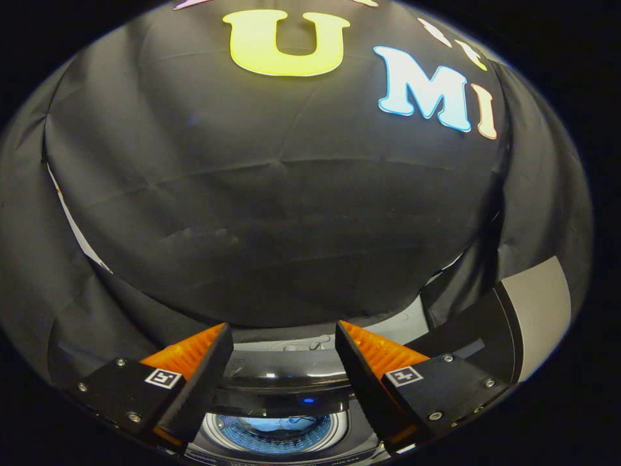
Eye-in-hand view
Between the washer at (x=282, y=382) and pixel (x=414, y=215), the distance is 0.717 m.
When the washer at (x=282, y=382) and pixel (x=259, y=264) are compared by distance to the camera, the closer is the washer at (x=282, y=382).
The camera is separated from pixel (x=441, y=142) by 0.542 m.
From the viewpoint of this photo, pixel (x=313, y=210) is 0.629 m away.
Looking at pixel (x=393, y=327) and pixel (x=308, y=235), the camera sits closer to pixel (x=308, y=235).
